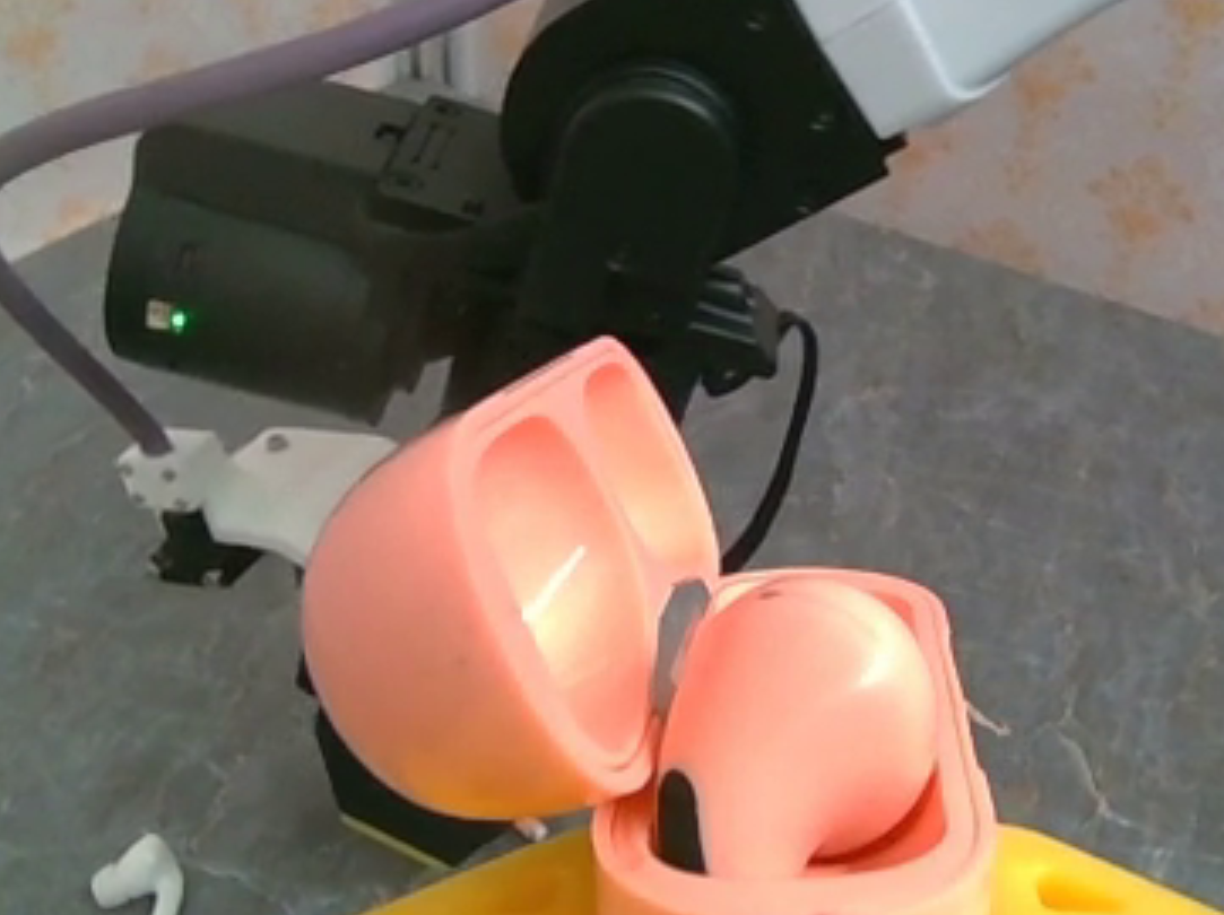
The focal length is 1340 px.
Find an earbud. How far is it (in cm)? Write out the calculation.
Position in the image: (798, 750)
Edges: (666, 728), (934, 728)
Span in pixels = 934 - 666 = 268 px
Real span ~ 1.4 cm
Distance from the camera = focal length * real span / span in pixels = 1340 * 1.4 / 268 = 7.0 cm
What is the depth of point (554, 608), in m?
0.077
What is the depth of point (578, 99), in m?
0.240
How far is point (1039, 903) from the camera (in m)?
0.076
